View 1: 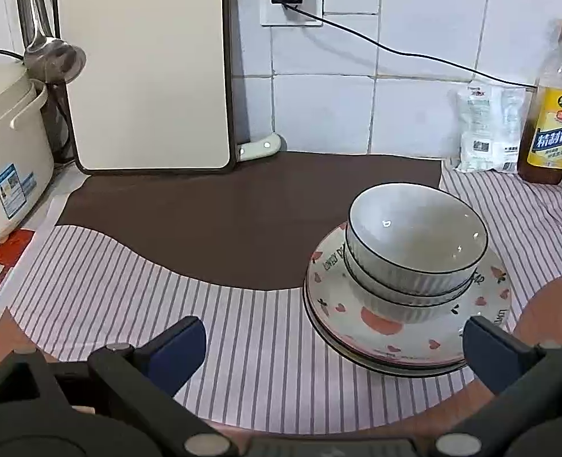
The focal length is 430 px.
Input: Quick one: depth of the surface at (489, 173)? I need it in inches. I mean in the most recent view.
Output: Roughly 24.1 inches from the viewpoint.
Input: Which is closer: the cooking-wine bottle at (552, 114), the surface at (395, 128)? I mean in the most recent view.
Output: Going with the cooking-wine bottle at (552, 114).
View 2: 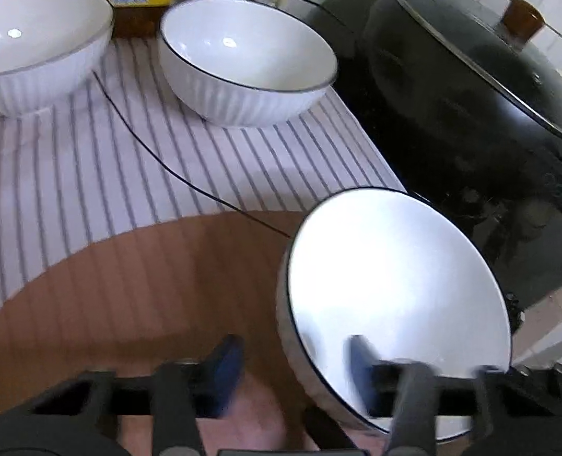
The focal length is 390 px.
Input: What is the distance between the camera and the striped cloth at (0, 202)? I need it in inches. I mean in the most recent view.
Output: Roughly 6.9 inches from the viewpoint.
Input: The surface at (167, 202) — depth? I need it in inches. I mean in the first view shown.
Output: Depth: 23.3 inches.
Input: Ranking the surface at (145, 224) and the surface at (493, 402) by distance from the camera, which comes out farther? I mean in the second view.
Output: the surface at (145, 224)
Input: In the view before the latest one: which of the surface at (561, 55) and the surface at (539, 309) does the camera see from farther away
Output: That's the surface at (561, 55).
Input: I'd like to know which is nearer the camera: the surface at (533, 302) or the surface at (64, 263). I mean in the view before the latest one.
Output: The surface at (533, 302) is the nearer one.
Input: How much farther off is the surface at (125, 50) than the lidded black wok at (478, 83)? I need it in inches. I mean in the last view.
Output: 1.7 inches more distance.
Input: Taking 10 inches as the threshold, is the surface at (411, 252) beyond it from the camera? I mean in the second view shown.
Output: No.
